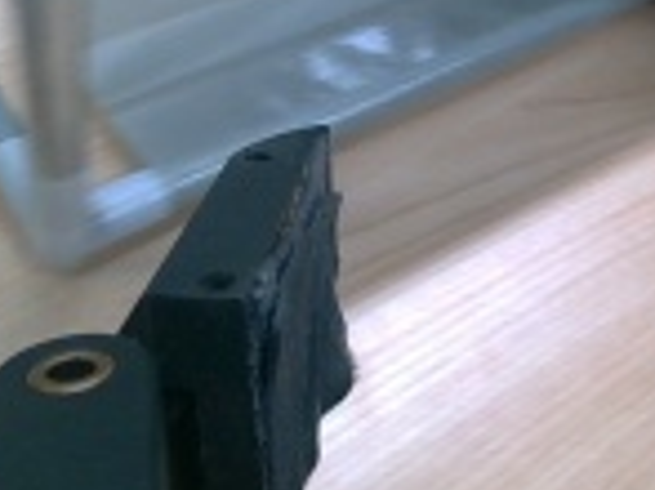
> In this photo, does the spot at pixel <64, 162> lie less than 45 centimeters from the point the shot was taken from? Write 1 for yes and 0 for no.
1
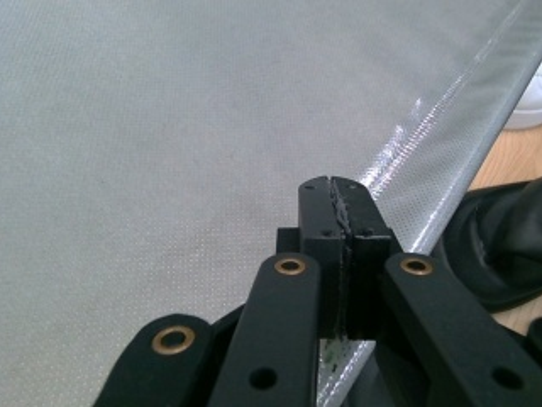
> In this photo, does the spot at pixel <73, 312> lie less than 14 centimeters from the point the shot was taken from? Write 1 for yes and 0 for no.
1
